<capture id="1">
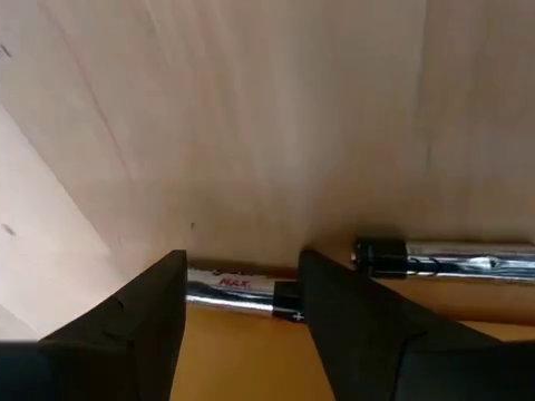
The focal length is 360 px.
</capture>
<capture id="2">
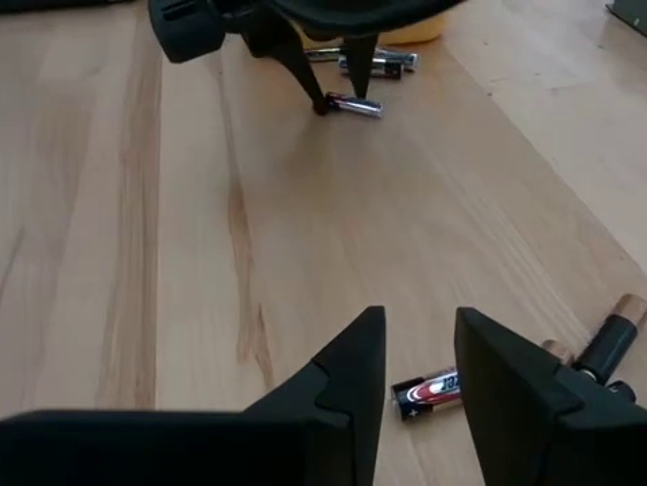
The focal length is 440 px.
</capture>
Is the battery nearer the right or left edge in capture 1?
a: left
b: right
b
